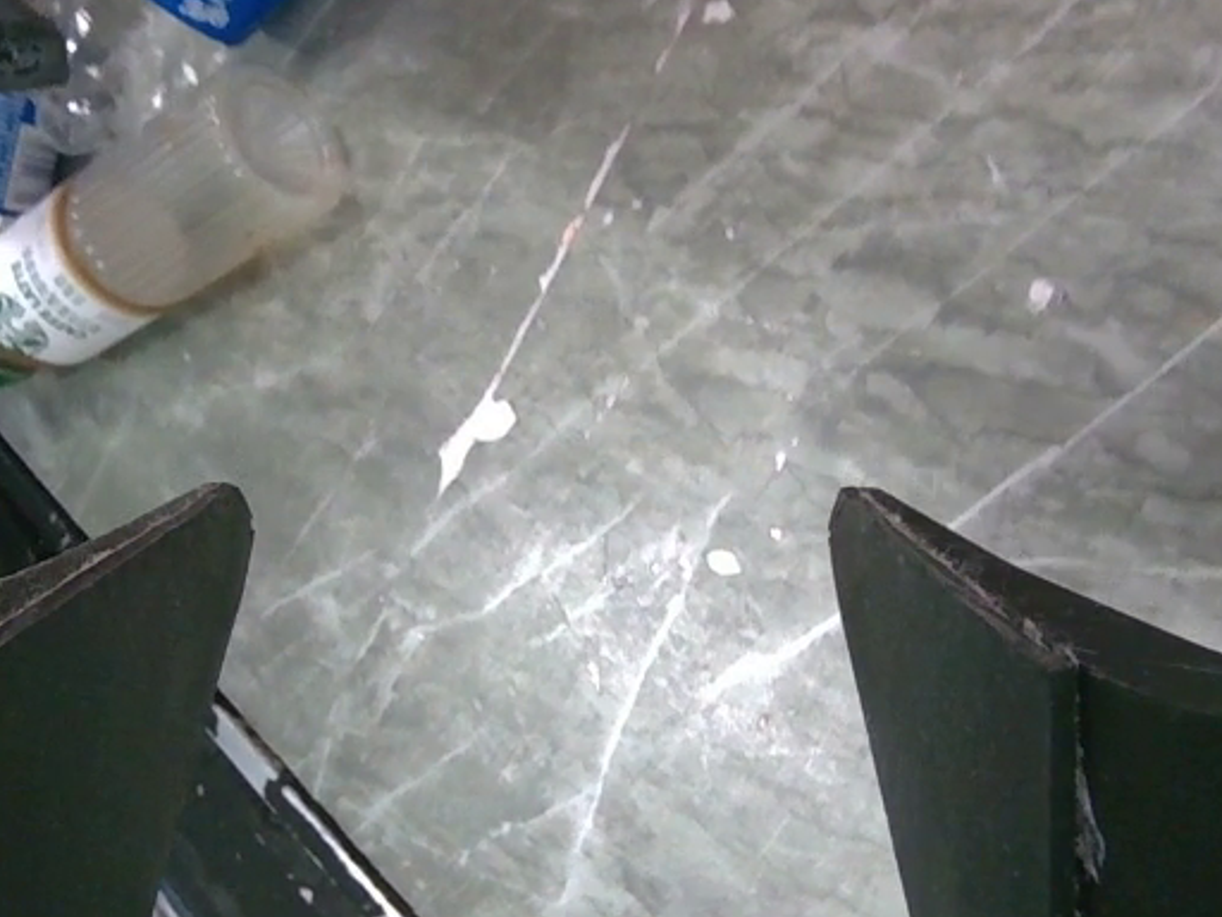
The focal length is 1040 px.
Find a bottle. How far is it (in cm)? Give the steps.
Pixel: (213, 187)
Endpoints: (84, 171), (175, 305)
Apparent span = √((175 - 84)² + (305 - 171)²) = 162 px
True span ≈ 4.9 cm
Distance from the camera = focal length × true span / apparent span = 1040 × 4.9 / 162 = 31.5 cm
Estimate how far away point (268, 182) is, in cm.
30.5
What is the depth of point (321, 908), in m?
0.303
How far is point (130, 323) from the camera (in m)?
0.348
